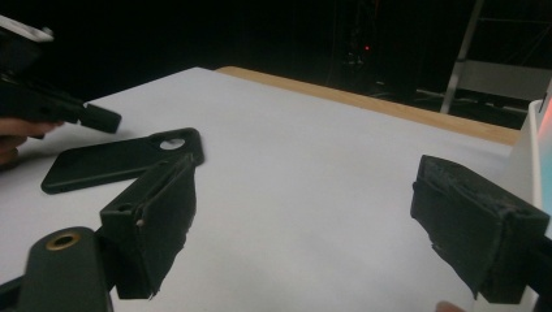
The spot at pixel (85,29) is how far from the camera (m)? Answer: Roughly 0.913 m.
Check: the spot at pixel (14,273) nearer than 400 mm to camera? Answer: Yes.
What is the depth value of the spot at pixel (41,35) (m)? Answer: Roughly 0.290 m.
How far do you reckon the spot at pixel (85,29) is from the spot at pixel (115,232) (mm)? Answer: Roughly 1116 mm.
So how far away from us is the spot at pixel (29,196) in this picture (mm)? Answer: Roughly 285 mm.
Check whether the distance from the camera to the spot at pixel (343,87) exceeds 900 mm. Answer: Yes.
